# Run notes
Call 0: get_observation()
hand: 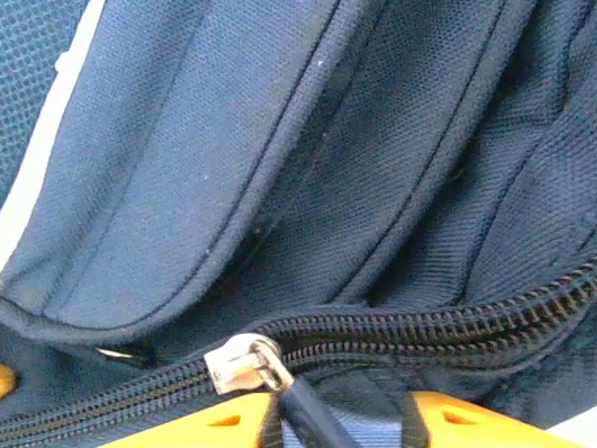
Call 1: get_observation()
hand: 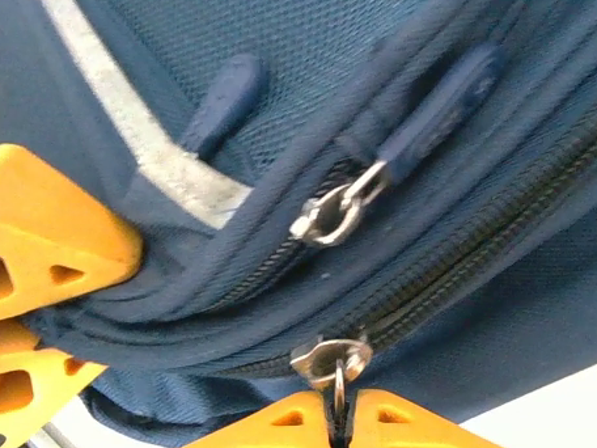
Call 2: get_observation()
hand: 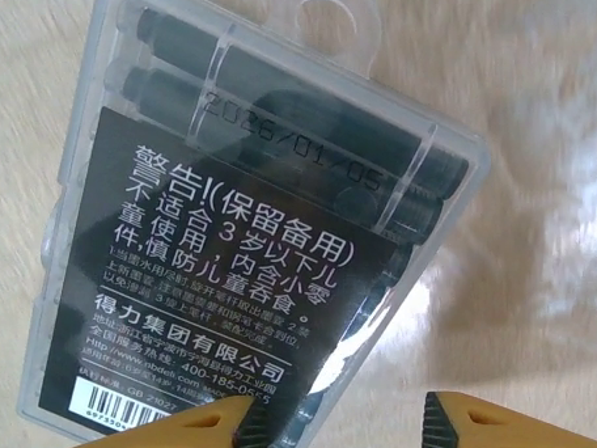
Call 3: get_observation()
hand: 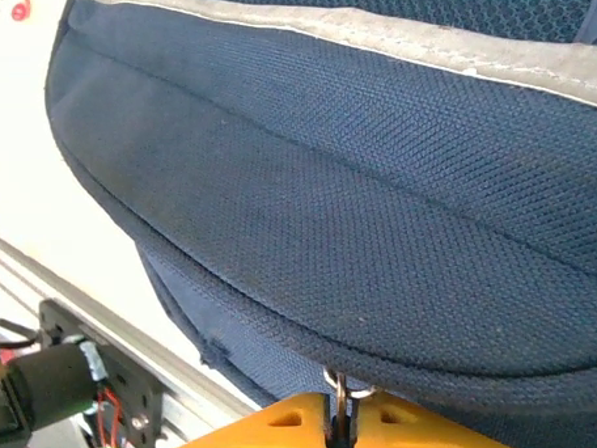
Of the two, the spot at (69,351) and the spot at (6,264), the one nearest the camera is the spot at (69,351).
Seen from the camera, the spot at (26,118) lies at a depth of 52.3 cm.
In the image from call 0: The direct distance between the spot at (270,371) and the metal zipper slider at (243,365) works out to 0.6 cm.
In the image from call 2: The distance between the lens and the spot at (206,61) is 7.3 cm.
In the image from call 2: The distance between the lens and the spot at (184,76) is 7.4 cm.
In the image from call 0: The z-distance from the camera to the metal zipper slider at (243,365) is 11.3 cm.
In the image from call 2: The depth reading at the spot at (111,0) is 7.6 cm.
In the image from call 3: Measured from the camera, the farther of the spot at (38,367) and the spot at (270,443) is the spot at (38,367).
